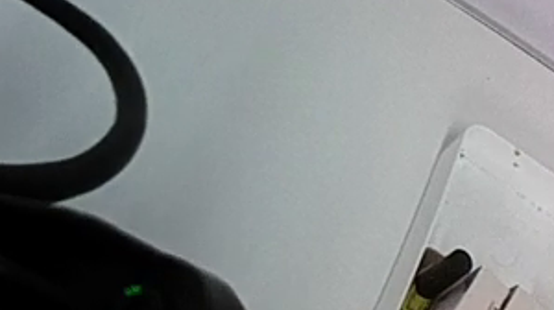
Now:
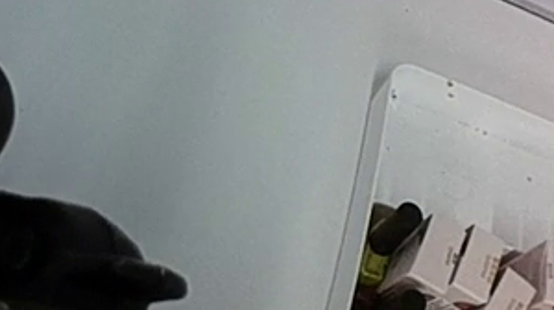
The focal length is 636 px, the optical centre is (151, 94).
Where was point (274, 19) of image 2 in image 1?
[363, 58]
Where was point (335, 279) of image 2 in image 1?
[376, 308]
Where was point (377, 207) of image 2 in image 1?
[429, 252]
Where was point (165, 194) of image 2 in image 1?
[231, 198]
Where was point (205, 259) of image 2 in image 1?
[257, 267]
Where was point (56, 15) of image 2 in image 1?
[160, 9]
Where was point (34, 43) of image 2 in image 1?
[134, 30]
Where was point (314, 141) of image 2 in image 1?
[380, 180]
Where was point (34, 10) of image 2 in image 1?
out of view
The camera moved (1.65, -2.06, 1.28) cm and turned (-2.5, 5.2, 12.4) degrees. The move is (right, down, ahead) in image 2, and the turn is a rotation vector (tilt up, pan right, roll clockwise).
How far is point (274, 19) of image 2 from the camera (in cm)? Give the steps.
Same point in image 1: (363, 58)
Lens distortion: too large to triangulate
Depth by eye ≈ 44.6 cm
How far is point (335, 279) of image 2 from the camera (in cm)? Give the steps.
Same point in image 1: (376, 308)
Lens distortion: too large to triangulate
Depth by eye ≈ 34.4 cm
